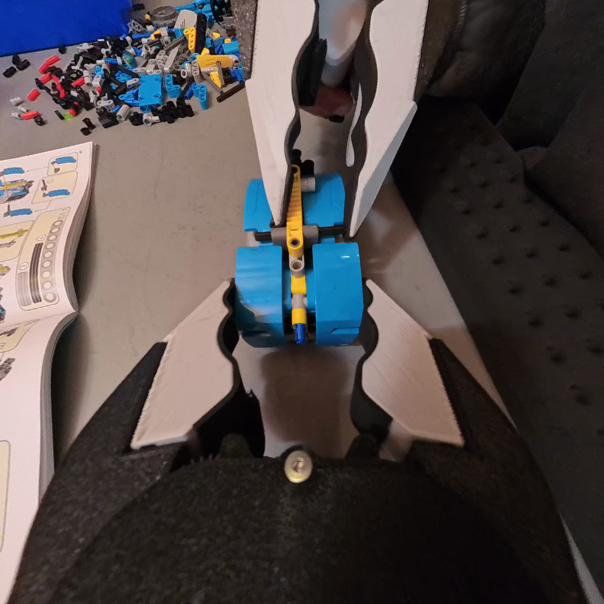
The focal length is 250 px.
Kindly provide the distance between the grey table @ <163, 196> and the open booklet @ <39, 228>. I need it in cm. 9.3cm
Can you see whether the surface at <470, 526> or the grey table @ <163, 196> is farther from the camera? The grey table @ <163, 196>
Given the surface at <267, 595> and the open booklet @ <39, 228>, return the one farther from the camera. The open booklet @ <39, 228>
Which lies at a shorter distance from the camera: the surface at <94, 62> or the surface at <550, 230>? The surface at <550, 230>
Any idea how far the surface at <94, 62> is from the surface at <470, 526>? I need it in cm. 50.2cm
